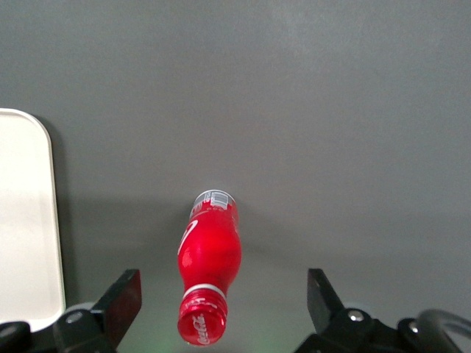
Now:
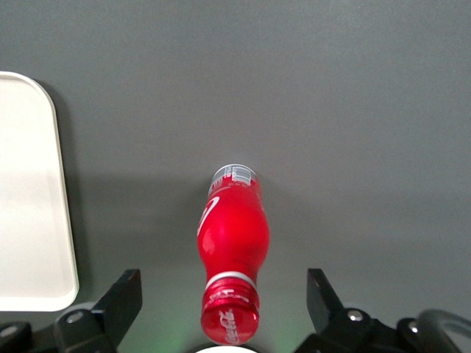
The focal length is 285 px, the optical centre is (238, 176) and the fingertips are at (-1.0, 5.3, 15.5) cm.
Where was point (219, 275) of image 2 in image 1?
[195, 287]
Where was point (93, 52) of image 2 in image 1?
[87, 91]
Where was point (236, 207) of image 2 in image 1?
[212, 228]
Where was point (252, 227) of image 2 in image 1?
[225, 246]
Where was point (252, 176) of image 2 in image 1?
[229, 201]
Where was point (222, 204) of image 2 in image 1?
[200, 226]
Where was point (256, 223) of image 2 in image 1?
[229, 242]
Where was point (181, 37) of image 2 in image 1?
[167, 80]
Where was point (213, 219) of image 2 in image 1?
[192, 239]
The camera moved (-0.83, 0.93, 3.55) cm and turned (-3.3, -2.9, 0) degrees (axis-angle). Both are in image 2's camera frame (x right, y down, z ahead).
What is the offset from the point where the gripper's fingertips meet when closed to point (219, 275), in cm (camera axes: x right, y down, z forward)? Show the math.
In image 1: (195, 287)
Lens distortion: small
With the camera's turn undone = (195, 287) rotated by (3.3, 2.9, 0) degrees = (210, 268)
Disparity in x = 210 − 219 = -9 px, too small to triangulate
Depth ≈ 14.4 cm
Right of the camera = (x − centre x) × depth ÷ focal length = (219 − 238) × 14.4 ÷ 285 = -1.0 cm
Down from the camera = (y − centre y) × depth ÷ focal length = (275 − 176) × 14.4 ÷ 285 = 5.0 cm
Offset = (right, down, depth) − fingertips = (-1.0, 5.0, 14.4) − (-1.0, 5.3, 15.5) = (0.0, -0.3, -1.1) cm
Would closing now pinch that exact spot? yes
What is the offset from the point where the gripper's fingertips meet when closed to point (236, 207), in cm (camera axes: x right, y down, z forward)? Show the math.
In image 1: (212, 228)
Lens distortion: small
With the camera's turn undone = (212, 228) rotated by (3.3, 2.9, 0) degrees = (227, 211)
Disparity in x = 227 − 236 = -9 px, too small to triangulate
Depth ≈ 18.4 cm
Right of the camera = (x − centre x) × depth ÷ focal length = (236 − 238) × 18.4 ÷ 285 = -0.1 cm
Down from the camera = (y − centre y) × depth ÷ focal length = (207 − 176) × 18.4 ÷ 285 = 2.0 cm
Offset = (right, down, depth) − fingertips = (-0.1, 2.0, 18.4) − (-1.0, 5.3, 15.5) = (0.9, -3.3, 2.9) cm
Would closing now pinch that exact spot? no
